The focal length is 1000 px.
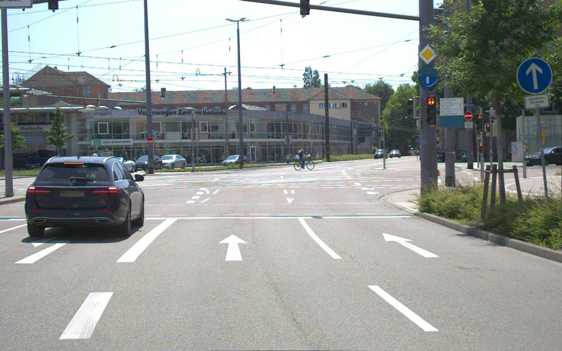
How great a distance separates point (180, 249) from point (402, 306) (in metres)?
6.66

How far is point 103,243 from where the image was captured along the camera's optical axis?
1733 cm

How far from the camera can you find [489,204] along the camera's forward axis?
74.0 feet

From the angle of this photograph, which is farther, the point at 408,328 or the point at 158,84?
the point at 158,84

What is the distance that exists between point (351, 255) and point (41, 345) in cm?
783

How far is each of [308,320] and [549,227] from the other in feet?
24.9

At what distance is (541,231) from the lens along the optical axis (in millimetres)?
15962

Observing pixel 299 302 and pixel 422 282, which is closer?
pixel 299 302

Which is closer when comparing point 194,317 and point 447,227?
point 194,317

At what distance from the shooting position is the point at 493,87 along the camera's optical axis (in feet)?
66.1

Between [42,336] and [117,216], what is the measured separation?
9.27 m

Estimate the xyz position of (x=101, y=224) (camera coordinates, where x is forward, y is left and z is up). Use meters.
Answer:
(17.61, 3.11, -0.91)

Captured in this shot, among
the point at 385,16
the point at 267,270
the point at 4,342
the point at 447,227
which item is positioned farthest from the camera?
the point at 385,16

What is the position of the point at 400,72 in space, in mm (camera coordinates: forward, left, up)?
(28570, -3466, 2811)

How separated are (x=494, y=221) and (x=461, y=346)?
11571 millimetres

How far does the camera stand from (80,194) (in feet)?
57.9

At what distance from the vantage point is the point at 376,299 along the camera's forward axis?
34.9ft

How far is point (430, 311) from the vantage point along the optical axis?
9.86m

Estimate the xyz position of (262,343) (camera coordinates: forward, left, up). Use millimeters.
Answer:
(8160, 132, -1390)

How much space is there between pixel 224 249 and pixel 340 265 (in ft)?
9.60

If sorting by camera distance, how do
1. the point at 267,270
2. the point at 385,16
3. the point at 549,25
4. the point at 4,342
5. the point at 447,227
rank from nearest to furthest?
the point at 4,342 < the point at 267,270 < the point at 549,25 < the point at 447,227 < the point at 385,16

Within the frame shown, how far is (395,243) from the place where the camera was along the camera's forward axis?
694 inches

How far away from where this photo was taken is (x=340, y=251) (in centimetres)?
1598
